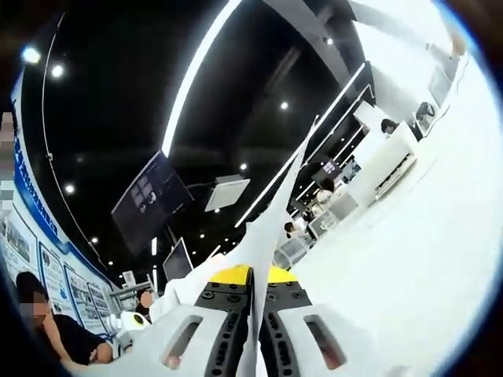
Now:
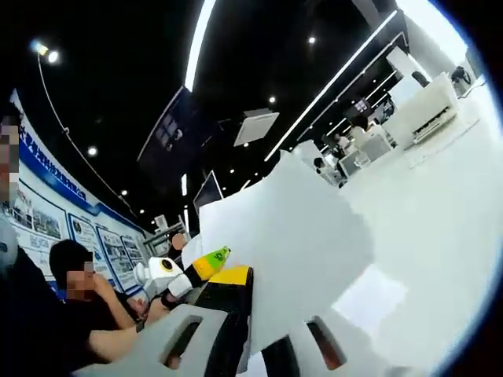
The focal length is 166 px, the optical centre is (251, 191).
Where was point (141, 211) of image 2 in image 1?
[110, 263]
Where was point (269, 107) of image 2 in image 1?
[241, 174]
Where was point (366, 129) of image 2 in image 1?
[333, 191]
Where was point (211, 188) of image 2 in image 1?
[180, 254]
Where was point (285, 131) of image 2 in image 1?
[256, 197]
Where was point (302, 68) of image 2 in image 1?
[274, 134]
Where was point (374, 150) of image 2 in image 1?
[341, 209]
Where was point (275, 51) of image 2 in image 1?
[249, 117]
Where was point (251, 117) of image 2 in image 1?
[223, 183]
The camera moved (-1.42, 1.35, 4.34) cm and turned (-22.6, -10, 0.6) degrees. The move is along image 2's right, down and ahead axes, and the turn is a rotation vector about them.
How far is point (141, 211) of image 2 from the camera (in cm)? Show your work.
Same point in image 1: (110, 263)
Lens distortion: too large to triangulate
Depth ≈ 416.1 cm
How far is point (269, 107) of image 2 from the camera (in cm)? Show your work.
Same point in image 1: (241, 174)
Lens distortion: too large to triangulate
Depth ≈ 341.7 cm
